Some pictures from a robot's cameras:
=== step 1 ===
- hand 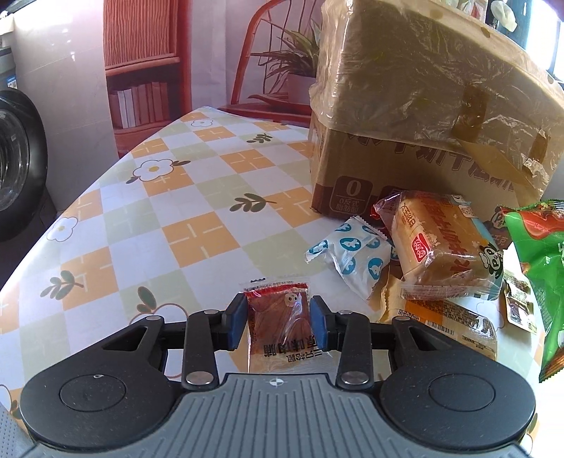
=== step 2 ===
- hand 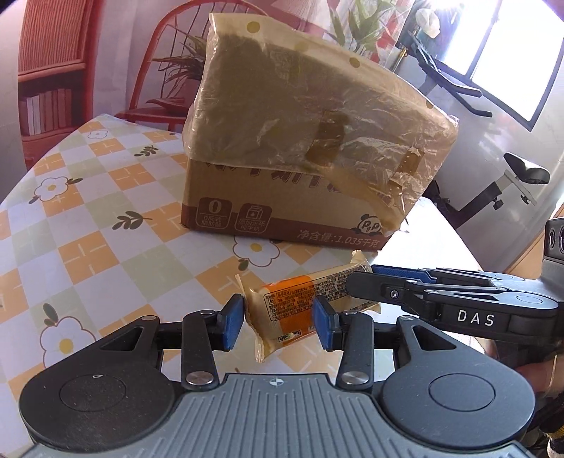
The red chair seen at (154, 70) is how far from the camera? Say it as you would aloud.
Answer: Five hundred twelve millimetres.
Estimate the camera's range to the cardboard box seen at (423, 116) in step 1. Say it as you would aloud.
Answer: One hundred seventy-eight millimetres.
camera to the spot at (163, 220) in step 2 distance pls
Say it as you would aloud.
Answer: Two hundred ninety-five millimetres.
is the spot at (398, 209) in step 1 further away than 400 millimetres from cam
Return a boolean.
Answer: False
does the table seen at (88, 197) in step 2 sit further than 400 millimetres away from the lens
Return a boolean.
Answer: False
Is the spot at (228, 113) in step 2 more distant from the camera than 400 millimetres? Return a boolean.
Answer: False
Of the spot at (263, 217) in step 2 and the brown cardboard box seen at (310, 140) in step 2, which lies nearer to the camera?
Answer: The brown cardboard box seen at (310, 140) in step 2.
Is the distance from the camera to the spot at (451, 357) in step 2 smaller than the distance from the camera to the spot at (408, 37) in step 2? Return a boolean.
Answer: True
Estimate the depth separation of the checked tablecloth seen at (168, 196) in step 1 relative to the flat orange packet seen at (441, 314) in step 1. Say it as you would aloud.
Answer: One hundred eleven millimetres.
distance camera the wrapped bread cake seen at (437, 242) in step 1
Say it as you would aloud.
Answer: One hundred fifty-five millimetres.
